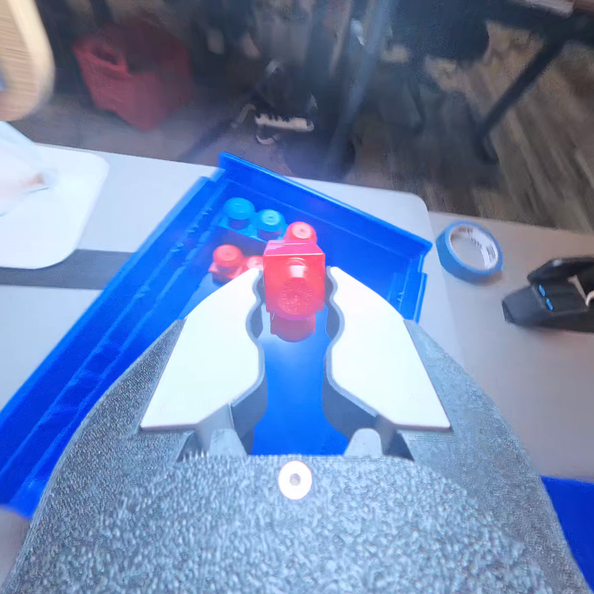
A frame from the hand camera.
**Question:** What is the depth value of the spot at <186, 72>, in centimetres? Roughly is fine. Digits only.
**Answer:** 134

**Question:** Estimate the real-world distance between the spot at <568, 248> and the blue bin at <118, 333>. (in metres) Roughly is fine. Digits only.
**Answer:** 0.67

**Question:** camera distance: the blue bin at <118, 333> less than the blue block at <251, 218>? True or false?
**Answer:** True

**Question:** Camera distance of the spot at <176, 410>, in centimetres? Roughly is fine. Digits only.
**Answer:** 7

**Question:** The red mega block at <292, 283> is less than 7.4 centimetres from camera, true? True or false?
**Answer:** False

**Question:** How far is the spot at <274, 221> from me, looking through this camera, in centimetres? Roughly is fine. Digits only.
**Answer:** 26

